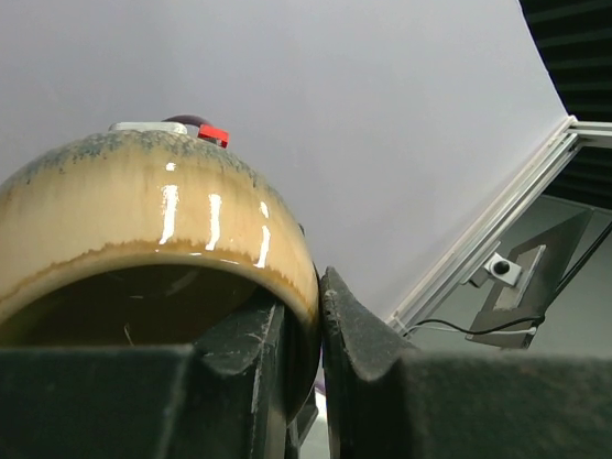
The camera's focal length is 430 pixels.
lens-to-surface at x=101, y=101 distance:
51 centimeters
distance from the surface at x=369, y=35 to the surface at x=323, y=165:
19 centimeters
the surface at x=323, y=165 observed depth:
63 centimeters
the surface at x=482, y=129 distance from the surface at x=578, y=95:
233 centimeters
